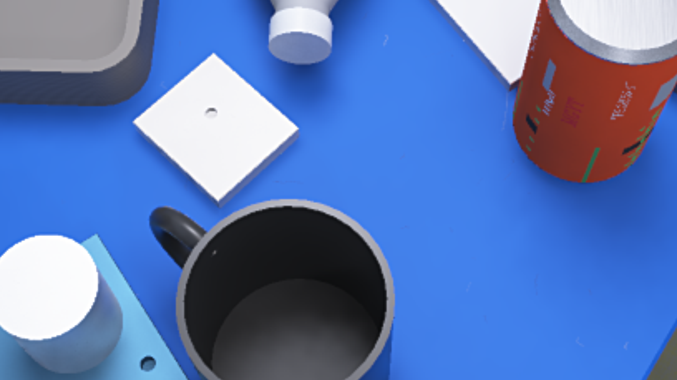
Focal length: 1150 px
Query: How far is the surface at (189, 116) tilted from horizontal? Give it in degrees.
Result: 0°
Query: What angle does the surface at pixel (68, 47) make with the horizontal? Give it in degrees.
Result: 0°
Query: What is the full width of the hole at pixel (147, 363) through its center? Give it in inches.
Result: 0.3 inches
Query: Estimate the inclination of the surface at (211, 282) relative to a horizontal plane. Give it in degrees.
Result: 90°
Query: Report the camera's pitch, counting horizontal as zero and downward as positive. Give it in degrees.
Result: 66°
